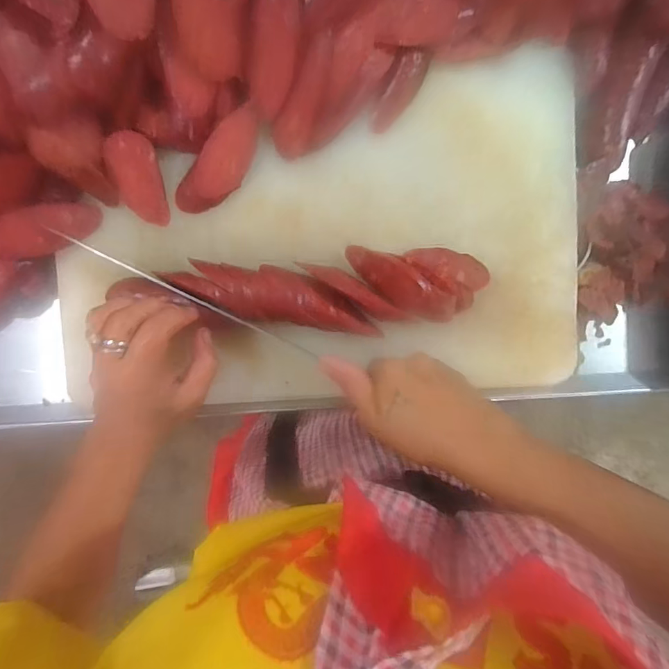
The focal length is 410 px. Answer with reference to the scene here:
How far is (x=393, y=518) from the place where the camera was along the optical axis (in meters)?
0.26

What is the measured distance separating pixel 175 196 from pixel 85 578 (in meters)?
0.29

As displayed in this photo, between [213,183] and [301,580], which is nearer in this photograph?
[301,580]

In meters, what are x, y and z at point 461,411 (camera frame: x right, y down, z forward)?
(0.083, 0.049, 0.278)

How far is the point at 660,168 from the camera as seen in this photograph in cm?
46.0

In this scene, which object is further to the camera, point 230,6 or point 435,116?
point 435,116

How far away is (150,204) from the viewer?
1.070ft

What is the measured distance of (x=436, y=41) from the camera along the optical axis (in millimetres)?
319

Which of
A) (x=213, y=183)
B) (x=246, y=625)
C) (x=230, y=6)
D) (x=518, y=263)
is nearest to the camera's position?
(x=246, y=625)

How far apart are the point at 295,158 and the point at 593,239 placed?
0.27 m

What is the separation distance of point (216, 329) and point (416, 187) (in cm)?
19.7

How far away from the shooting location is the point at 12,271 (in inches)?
12.73

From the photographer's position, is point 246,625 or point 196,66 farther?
point 196,66

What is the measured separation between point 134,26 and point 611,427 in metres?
1.53

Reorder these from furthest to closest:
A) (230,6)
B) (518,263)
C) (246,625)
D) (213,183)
(518,263), (213,183), (230,6), (246,625)

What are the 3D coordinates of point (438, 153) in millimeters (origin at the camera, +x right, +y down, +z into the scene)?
(84, -148, 333)

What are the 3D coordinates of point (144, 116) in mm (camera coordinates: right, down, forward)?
(-148, -170, 308)

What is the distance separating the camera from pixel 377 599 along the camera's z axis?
0.648ft

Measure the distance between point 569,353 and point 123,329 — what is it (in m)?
0.36

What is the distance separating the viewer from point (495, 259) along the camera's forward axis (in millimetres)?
362

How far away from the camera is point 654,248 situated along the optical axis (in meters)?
0.37

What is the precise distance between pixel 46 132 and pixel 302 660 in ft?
1.16

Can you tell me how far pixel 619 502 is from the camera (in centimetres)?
25.3
